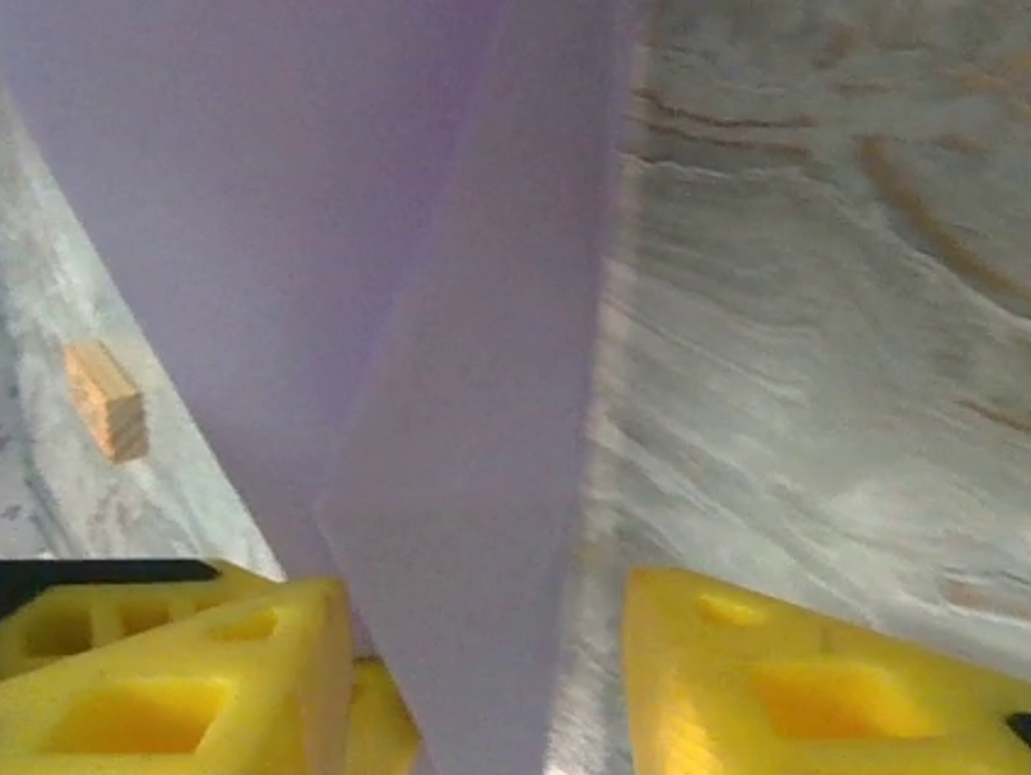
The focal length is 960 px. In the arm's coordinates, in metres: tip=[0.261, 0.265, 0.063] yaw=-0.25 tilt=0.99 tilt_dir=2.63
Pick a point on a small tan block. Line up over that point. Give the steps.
Small tan block: at (108, 399)
Spot straight below the gripper: (798, 483)
Error right in the picture ≈ -0.304 m
Error up in the picture ≈ -0.079 m (measured parallel to the ground, though from here the point appears above the landing spot)
Picture right, in the arm's axes = (cos(yaw), sin(yaw)) = (cos(-0.25), sin(-0.25)) = (0.969, -0.247)
Picture up, in the arm's axes = (-sin(yaw), cos(yaw)) = (0.247, 0.969)
Move = error right × picture right + error up × picture up = -0.304 × (0.969, -0.247) + (-0.079) × (0.247, 0.969) = (-0.314, -0.001) m
Goal = tip + move = (0.261, 0.265) + (-0.314, -0.001) = (-0.053, 0.264) m
Distance to move = √((-0.314)² + (-0.001)²) = 0.314 m
Lined up before the move (within 0.02 m)? 0.314 ≥ 0.02, so no
